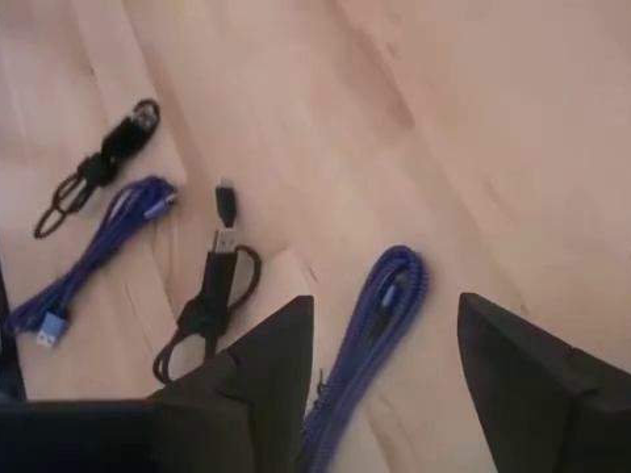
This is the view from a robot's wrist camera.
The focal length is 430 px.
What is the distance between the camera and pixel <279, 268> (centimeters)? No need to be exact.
24 cm
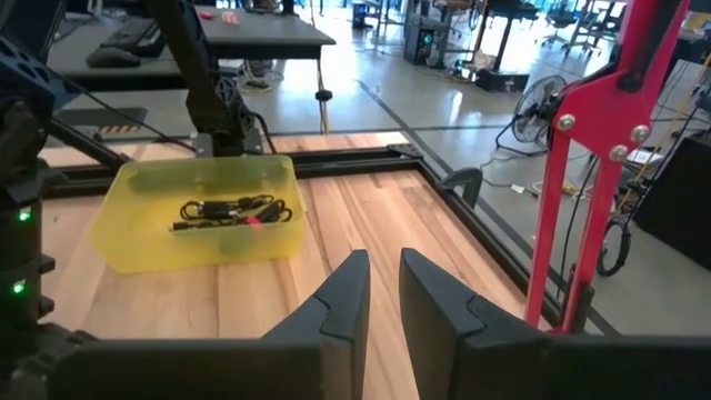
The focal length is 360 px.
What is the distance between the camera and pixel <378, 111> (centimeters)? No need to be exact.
337 cm
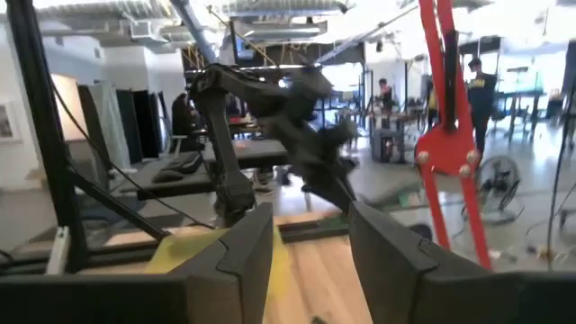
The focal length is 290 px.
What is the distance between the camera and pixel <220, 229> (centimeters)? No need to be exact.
72 cm
